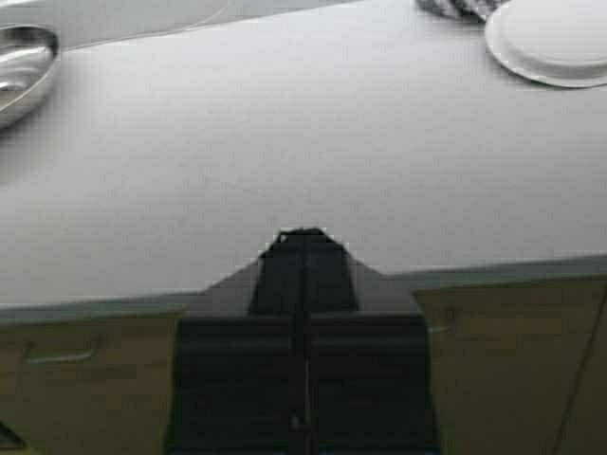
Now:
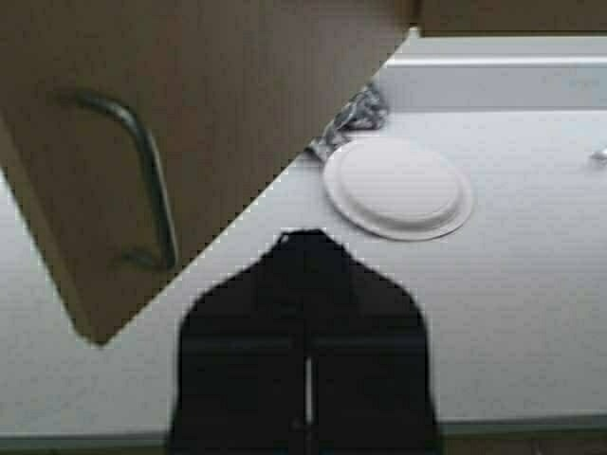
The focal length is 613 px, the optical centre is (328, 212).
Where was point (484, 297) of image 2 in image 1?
out of view
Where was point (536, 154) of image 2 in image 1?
out of view
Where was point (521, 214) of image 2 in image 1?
out of view
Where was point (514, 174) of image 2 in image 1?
out of view
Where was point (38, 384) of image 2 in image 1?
[211, 229]
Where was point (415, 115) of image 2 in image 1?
out of view
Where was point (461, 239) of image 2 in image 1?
out of view
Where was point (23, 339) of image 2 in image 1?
[193, 196]
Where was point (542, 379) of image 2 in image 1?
out of view
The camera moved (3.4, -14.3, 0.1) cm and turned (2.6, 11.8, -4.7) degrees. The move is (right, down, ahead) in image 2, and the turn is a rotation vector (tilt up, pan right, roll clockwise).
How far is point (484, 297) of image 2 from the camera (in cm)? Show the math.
In image 1: out of view, so can't triangulate
Depth by eye ≈ 71.5 cm
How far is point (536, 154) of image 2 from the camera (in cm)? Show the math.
In image 1: out of view, so can't triangulate
Depth by eye ≈ 92.2 cm
